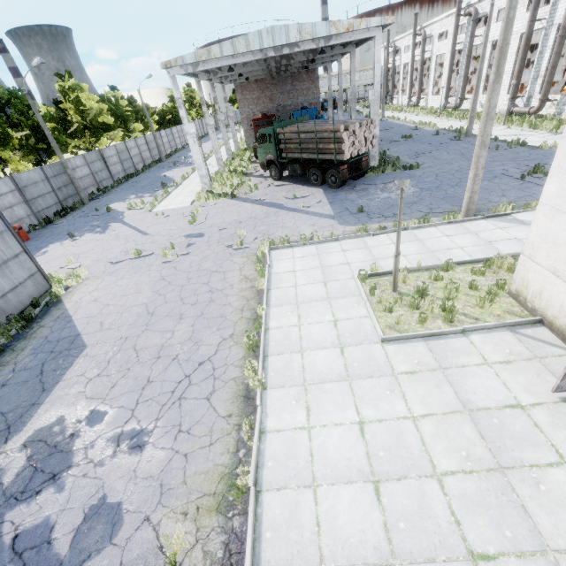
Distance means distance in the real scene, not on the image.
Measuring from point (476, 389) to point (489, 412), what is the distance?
0.49 meters

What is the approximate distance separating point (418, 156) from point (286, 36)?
12336mm

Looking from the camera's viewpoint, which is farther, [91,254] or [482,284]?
[91,254]

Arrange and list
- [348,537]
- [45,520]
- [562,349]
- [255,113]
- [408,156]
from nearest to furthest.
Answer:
[348,537], [45,520], [562,349], [408,156], [255,113]

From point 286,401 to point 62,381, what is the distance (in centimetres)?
628

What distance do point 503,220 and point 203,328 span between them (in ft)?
40.1

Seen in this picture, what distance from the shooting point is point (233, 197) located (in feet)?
66.0

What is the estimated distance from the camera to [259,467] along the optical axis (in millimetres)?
5133

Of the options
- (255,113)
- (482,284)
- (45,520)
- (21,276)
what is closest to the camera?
(45,520)

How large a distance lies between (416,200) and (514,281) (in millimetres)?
8187

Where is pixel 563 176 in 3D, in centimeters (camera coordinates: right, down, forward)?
(572, -217, 577)

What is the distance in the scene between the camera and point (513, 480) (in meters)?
4.41

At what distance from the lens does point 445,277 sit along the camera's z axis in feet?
29.2

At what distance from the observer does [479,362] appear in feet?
20.4

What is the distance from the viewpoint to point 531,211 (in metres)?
11.5

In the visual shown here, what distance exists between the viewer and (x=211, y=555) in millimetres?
4219

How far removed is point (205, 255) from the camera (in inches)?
510

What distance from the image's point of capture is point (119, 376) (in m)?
7.53

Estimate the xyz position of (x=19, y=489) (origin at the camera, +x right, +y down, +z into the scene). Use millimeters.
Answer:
(-5081, 3988, 5465)

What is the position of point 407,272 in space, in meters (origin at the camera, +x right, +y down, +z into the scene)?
(3.93, -0.32, 8.95)

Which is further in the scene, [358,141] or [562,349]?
[358,141]

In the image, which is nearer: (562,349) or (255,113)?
(562,349)

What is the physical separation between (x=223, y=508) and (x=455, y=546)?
3458mm
